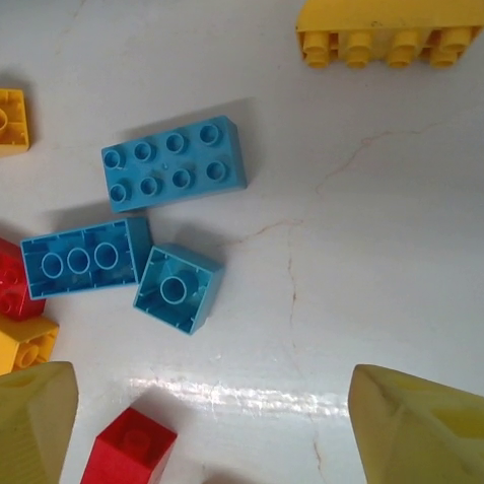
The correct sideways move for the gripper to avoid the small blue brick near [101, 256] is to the right.
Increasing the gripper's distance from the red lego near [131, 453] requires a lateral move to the right.
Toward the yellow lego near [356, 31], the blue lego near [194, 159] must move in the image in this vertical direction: up.
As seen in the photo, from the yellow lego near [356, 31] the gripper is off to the left.
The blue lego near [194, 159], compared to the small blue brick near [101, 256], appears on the right side in the image.
